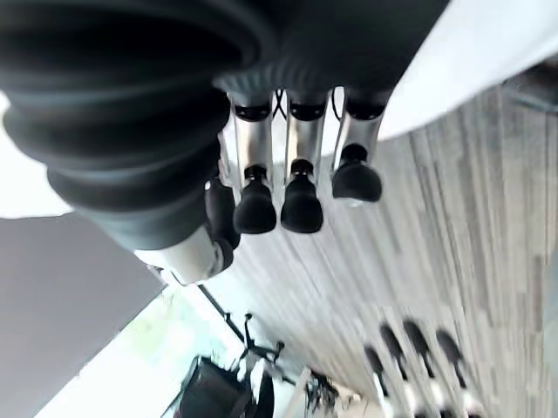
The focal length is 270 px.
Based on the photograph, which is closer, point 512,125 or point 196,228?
point 196,228

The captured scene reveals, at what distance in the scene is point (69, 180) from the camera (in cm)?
6.5

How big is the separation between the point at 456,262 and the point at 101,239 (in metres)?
1.501

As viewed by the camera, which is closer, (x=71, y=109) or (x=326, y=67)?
(x=71, y=109)

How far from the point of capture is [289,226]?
0.121 metres

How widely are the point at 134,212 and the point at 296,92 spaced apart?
66mm

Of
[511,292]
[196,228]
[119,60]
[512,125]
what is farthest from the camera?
[511,292]

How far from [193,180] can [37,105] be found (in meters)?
0.034

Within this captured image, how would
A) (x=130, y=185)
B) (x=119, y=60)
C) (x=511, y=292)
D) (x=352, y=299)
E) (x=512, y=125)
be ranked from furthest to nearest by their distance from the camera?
(x=352, y=299) → (x=511, y=292) → (x=512, y=125) → (x=130, y=185) → (x=119, y=60)

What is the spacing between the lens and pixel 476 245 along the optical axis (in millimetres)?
728

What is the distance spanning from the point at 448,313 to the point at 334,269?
39.9cm

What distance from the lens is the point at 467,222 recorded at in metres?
0.705

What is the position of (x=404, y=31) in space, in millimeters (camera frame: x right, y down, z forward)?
(33, -45, 65)

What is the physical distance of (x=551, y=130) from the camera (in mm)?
504

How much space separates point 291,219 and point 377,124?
0.164 feet

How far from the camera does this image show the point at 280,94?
151 mm

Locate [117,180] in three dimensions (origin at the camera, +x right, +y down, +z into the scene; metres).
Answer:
(-0.035, -0.010, 0.064)

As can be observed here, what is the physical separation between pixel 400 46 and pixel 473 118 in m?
0.652

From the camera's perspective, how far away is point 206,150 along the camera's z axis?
2.84 inches

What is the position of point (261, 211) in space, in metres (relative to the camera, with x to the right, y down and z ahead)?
(-0.002, -0.005, 0.120)

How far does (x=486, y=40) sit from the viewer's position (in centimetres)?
16.2

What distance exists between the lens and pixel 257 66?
2.66 inches

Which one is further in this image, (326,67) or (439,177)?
(439,177)
